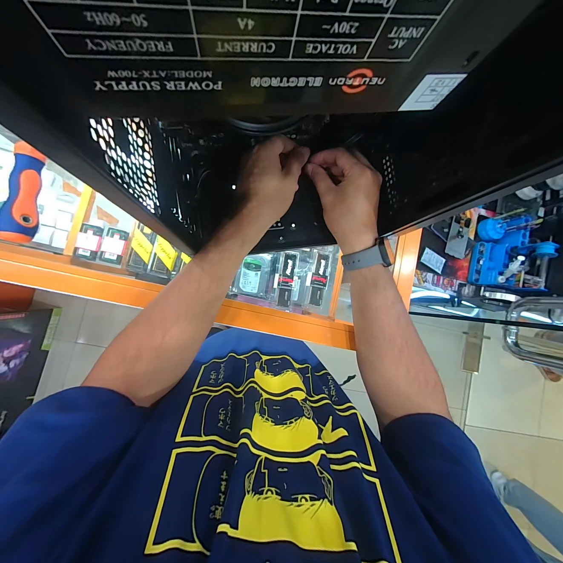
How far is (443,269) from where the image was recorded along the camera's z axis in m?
0.847

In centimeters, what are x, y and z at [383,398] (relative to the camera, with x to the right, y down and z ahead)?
(12.9, 14.7, 30.5)

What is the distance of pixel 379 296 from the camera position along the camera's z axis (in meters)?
0.293

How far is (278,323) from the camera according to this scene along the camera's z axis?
1.146 ft

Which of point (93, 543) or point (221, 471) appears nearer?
point (93, 543)

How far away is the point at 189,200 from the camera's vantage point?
12.83 inches

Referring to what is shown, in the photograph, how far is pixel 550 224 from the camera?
101.2 cm

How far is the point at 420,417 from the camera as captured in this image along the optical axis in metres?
0.286

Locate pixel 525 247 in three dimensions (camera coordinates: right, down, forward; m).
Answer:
(0.810, -0.113, 0.805)

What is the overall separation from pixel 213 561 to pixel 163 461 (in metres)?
0.073

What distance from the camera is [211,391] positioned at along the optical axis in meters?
0.278

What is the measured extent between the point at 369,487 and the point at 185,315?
231 millimetres

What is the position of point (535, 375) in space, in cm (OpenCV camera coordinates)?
(204.0, 75.9, 194.6)

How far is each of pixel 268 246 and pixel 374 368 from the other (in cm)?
21.4

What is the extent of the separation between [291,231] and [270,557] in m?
0.323

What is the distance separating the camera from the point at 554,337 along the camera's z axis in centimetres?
169.4

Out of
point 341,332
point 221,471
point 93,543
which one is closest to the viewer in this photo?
point 93,543

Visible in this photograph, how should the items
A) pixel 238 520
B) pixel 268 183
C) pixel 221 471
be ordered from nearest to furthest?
1. pixel 238 520
2. pixel 221 471
3. pixel 268 183

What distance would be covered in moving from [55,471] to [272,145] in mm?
339

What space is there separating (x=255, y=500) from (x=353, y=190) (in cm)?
31.4

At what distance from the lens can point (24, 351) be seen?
3.803 ft

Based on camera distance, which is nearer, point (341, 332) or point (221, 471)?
point (221, 471)
